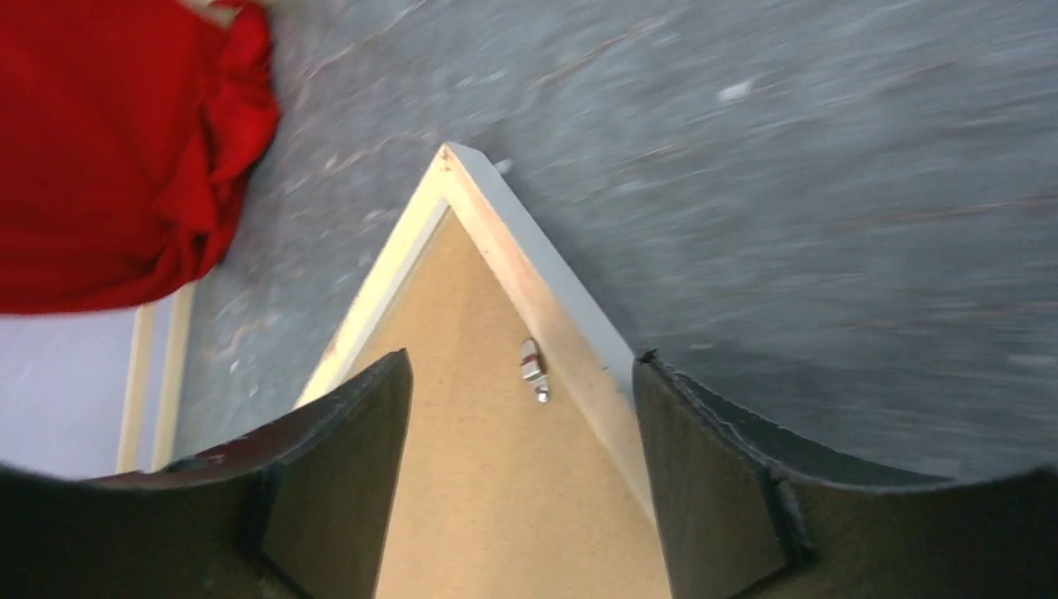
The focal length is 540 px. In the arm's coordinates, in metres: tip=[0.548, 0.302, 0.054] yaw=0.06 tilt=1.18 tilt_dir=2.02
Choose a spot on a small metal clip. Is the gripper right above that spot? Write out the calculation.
Small metal clip: at (534, 374)
Where the gripper would land: (578, 363)
Offset right in the picture ≈ -0.025 m
Offset up in the picture ≈ -0.003 m
Picture right, in the arm's axes = (cos(yaw), sin(yaw)) = (cos(0.06), sin(0.06)) = (0.998, 0.060)
Picture up, in the arm's axes = (-sin(yaw), cos(yaw)) = (-0.060, 0.998)
Move = offset right × picture right + offset up × picture up = -0.025 × (0.998, 0.060) + (-0.003) × (-0.060, 0.998) = (-0.025, -0.004) m
Goal = tip + move = (0.548, 0.302) + (-0.025, -0.004) = (0.523, 0.298) m
Length of the move = √((-0.025)² + (-0.004)²) = 0.025 m
Lined up (within 0.02 m)? 0.025 ≥ 0.02, so no
